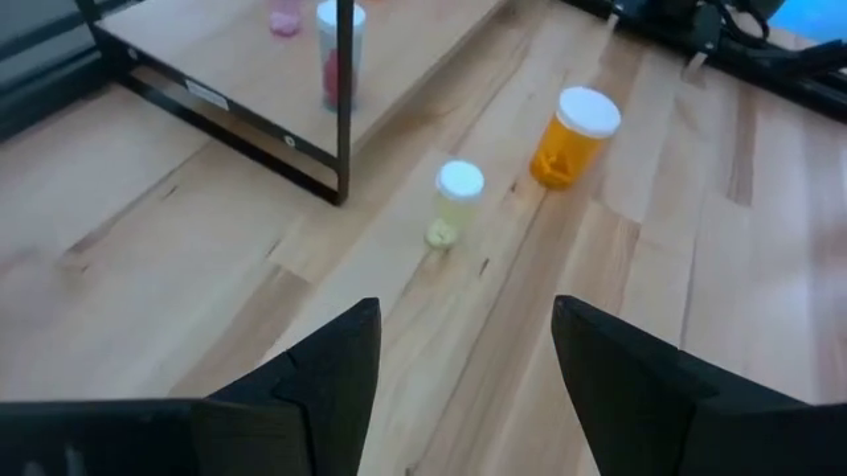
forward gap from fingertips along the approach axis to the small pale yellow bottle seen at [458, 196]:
5 in.
